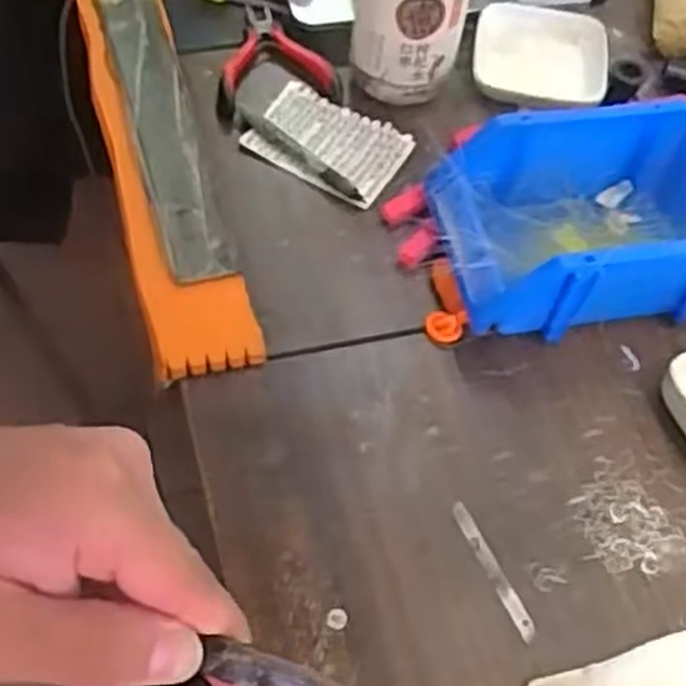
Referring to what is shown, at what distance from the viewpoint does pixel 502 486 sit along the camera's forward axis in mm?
505

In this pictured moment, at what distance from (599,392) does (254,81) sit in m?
0.337

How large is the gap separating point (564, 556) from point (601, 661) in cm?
5.8

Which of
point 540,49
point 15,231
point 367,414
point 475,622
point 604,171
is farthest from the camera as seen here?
point 15,231

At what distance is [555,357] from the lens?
1.816 feet

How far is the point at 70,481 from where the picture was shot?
0.821 ft

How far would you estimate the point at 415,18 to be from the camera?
1.972 ft

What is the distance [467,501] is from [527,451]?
0.048m

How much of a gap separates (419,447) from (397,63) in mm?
285

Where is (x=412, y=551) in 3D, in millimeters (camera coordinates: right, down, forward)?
(37, 111, 474)

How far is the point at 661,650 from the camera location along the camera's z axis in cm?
45.4

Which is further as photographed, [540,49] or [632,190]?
[540,49]

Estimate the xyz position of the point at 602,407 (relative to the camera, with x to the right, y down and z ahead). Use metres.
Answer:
(0.157, 0.039, 0.537)

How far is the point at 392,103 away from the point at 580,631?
1.308 feet

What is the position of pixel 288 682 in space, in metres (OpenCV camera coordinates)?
(-0.016, 0.100, 0.260)

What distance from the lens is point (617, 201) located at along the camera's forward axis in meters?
0.628

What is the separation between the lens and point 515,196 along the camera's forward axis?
601 millimetres

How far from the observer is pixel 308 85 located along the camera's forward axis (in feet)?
2.180

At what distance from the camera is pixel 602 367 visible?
0.553 metres

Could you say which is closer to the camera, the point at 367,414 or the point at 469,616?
the point at 469,616

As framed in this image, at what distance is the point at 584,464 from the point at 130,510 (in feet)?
1.074

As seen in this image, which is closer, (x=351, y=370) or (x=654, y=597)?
(x=654, y=597)

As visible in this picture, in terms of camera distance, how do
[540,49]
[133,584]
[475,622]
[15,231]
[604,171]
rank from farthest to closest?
[15,231]
[540,49]
[604,171]
[475,622]
[133,584]
